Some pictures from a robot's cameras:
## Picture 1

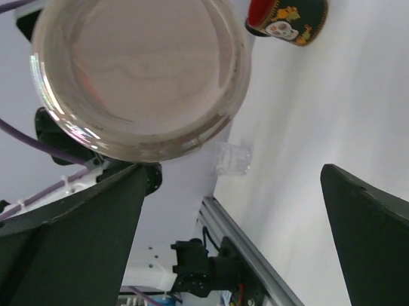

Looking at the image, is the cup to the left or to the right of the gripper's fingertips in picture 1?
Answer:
right
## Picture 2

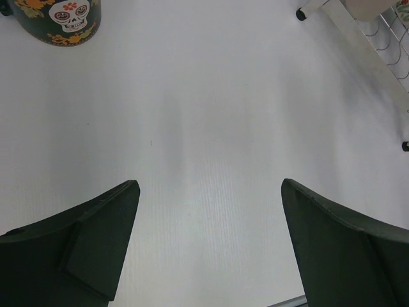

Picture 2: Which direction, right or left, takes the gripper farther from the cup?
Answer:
right
